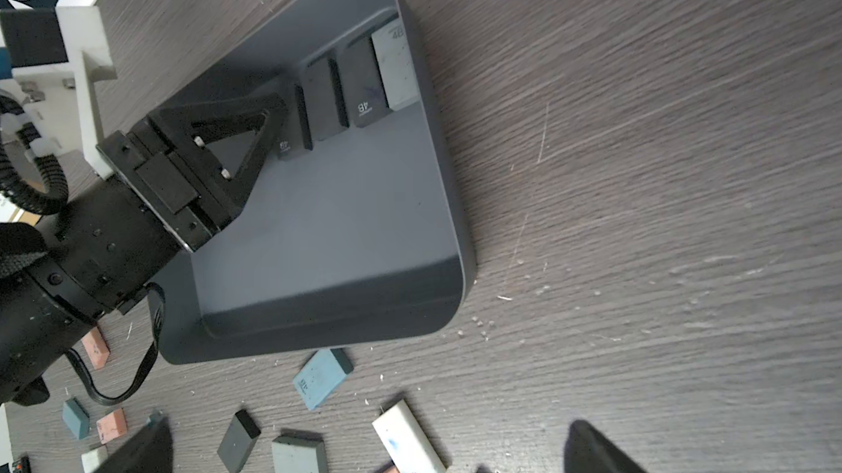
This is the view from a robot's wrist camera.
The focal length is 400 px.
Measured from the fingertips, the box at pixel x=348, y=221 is 7.2 in away.
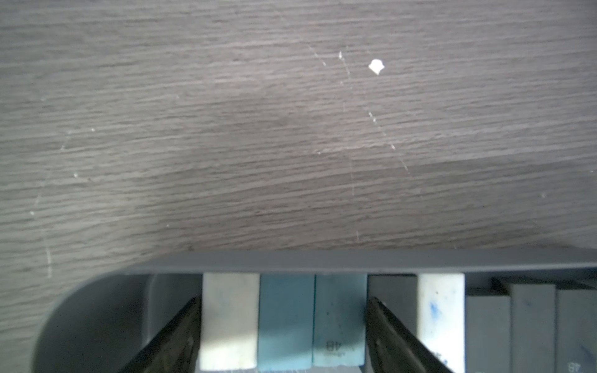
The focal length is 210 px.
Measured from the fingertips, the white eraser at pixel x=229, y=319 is 1.1 in away.
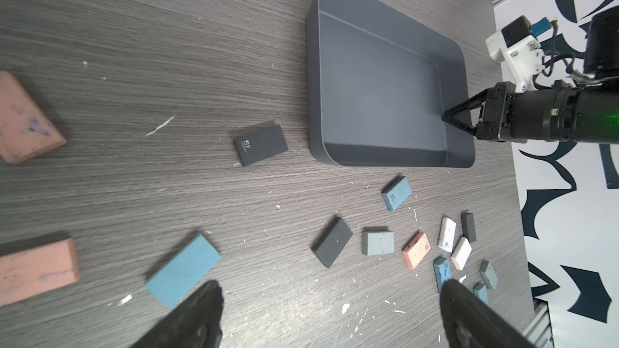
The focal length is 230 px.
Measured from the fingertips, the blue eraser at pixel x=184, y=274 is 5.2 in away.
